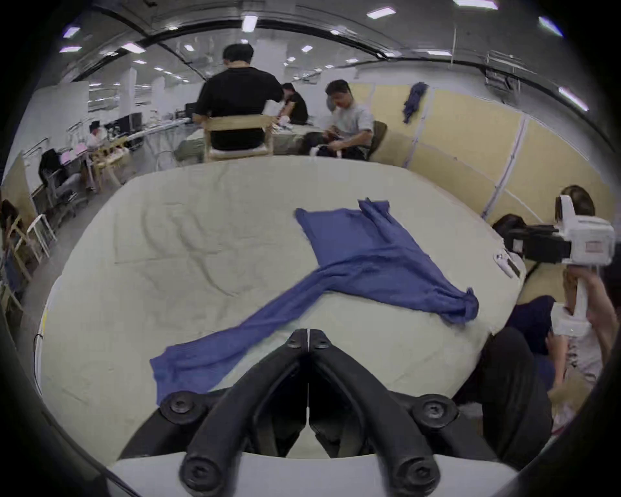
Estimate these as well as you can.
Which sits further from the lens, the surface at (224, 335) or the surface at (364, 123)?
The surface at (364, 123).
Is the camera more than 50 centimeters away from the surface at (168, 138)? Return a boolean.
True
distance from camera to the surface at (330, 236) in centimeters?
Approximately 45.1 centimeters.
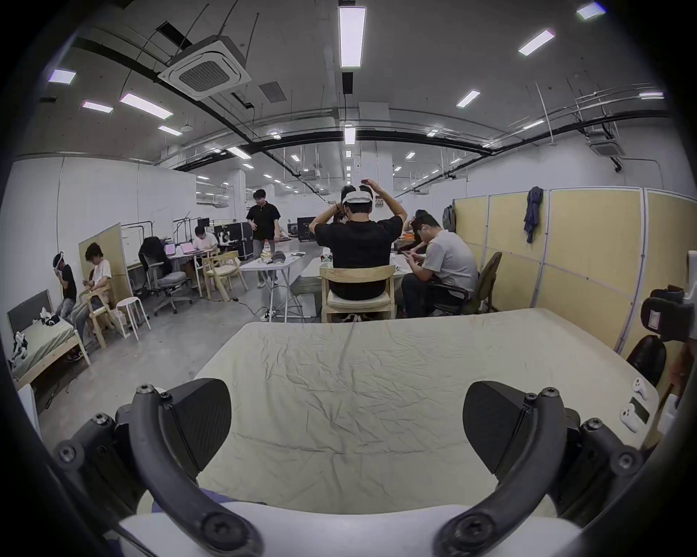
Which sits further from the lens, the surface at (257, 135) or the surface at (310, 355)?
The surface at (257, 135).
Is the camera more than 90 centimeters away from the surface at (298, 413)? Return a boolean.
False
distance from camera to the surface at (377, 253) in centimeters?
Approximately 128.1 centimeters.
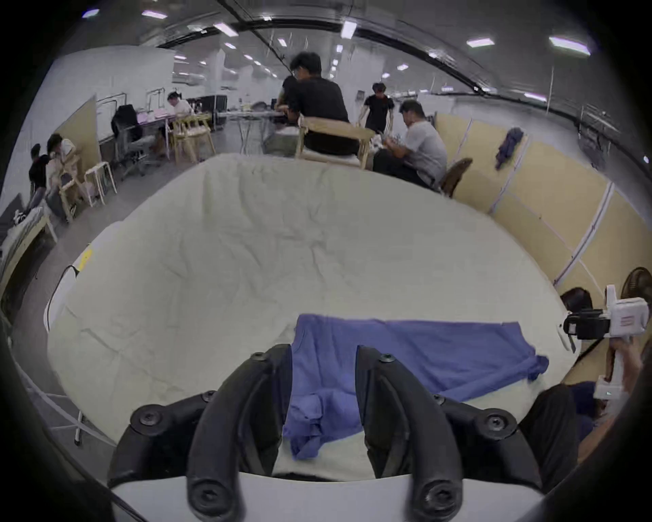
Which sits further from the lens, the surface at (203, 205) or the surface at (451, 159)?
The surface at (451, 159).
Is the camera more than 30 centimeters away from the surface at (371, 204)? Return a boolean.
True
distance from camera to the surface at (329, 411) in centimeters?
Approximately 18.1 centimeters.
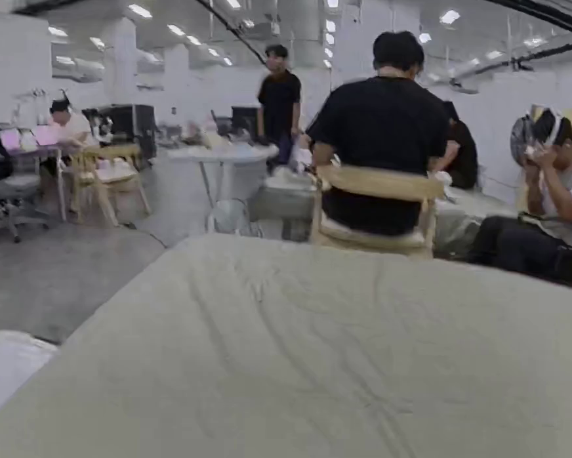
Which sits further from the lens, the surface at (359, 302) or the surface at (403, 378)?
The surface at (359, 302).
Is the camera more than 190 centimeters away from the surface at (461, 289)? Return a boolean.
False
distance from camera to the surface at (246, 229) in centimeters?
Approximately 209.5 centimeters.
